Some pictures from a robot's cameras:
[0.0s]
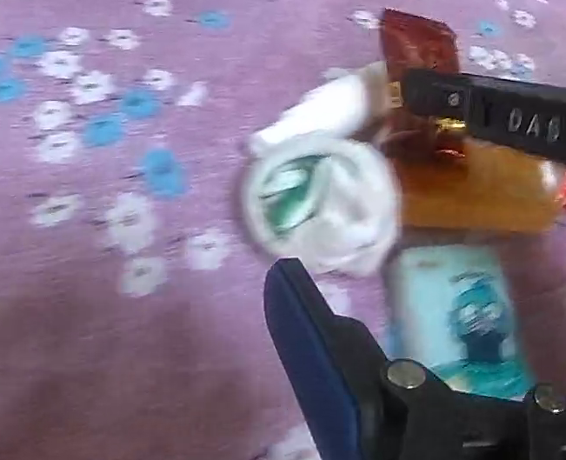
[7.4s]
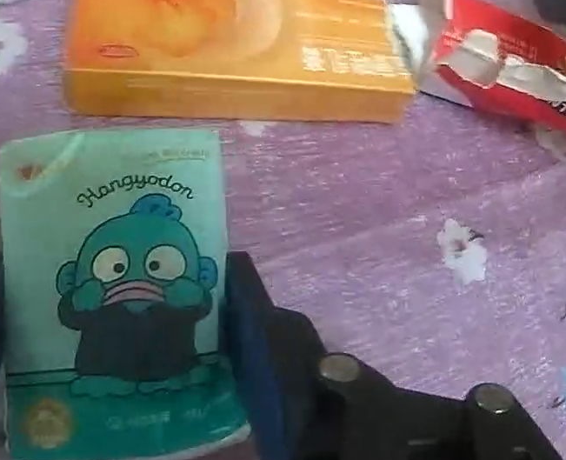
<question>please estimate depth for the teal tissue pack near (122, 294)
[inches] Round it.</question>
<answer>4in</answer>
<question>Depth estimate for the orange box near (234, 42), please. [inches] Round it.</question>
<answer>5in</answer>
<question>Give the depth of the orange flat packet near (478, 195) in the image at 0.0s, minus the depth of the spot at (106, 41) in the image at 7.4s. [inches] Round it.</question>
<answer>5in</answer>
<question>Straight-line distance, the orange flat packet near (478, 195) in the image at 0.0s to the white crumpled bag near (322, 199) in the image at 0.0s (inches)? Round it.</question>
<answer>4in</answer>
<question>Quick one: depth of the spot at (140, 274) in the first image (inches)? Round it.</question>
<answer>8in</answer>
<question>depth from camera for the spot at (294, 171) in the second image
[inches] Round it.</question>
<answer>6in</answer>
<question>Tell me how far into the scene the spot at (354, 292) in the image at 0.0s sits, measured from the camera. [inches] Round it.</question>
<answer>9in</answer>
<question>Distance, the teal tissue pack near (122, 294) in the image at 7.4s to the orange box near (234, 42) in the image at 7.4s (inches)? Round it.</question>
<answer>3in</answer>
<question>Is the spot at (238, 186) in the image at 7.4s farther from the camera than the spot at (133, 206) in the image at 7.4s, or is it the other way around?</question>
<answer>the spot at (238, 186) in the image at 7.4s</answer>
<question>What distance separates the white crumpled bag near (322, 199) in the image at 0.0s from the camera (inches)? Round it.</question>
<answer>8in</answer>
